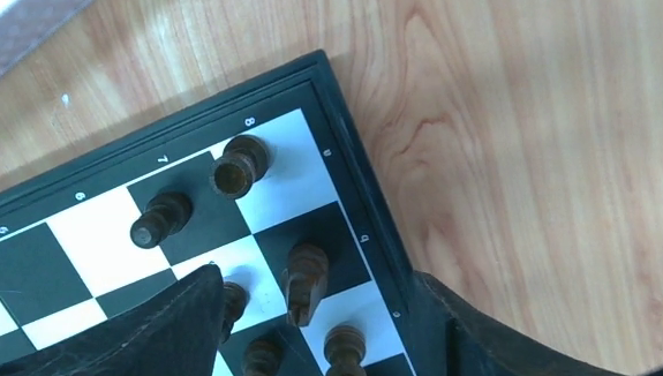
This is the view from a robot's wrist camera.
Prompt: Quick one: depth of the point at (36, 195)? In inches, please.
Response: Approx. 7.2 in

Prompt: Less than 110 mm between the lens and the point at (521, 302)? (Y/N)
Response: N

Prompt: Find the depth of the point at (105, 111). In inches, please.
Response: Approx. 7.8 in

